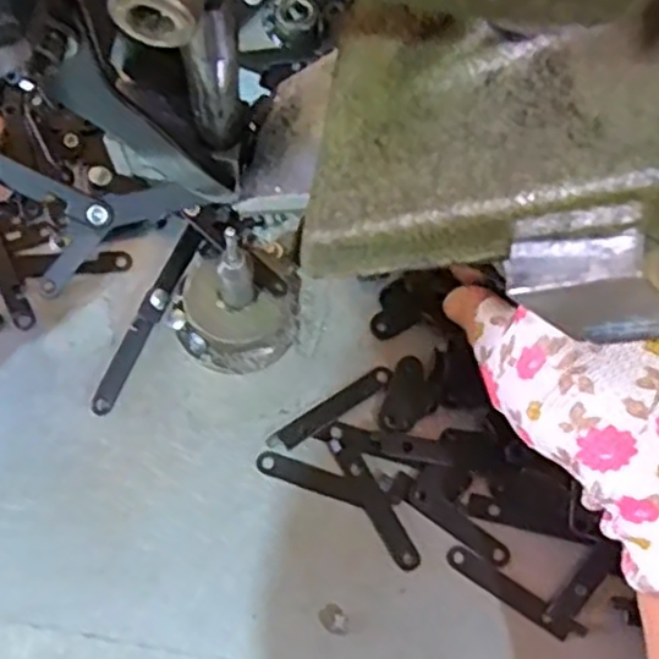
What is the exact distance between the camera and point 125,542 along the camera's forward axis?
0.953ft

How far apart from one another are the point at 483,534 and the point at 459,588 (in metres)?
0.021

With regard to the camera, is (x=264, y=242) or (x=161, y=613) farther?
(x=264, y=242)

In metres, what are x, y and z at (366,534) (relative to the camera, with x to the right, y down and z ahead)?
(0.013, 0.075, 0.294)

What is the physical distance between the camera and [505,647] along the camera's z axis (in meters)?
0.290

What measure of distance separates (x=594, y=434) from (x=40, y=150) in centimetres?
22.7

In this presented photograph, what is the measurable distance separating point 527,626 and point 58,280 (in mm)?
218

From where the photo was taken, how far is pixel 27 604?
0.925 ft

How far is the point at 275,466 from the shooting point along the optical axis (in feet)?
0.981

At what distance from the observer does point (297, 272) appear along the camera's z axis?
322mm

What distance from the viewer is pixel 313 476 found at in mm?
299

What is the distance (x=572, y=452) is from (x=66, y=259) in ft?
0.655

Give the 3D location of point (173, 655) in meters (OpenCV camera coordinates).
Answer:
(-0.055, 0.114, 0.280)

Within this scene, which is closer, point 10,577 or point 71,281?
point 10,577

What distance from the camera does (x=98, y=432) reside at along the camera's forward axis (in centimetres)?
29.8

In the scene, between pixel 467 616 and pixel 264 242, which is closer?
pixel 467 616

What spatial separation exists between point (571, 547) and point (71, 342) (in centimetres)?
20.3

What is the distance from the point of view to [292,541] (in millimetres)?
292

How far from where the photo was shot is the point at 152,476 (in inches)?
11.67

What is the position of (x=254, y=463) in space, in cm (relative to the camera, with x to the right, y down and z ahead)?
(-2.8, 5.0, 30.0)

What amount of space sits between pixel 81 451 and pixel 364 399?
10.7 centimetres
